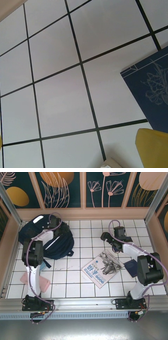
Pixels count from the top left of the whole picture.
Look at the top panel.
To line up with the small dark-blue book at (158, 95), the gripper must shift right.
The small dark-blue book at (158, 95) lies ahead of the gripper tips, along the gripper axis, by 6 cm.
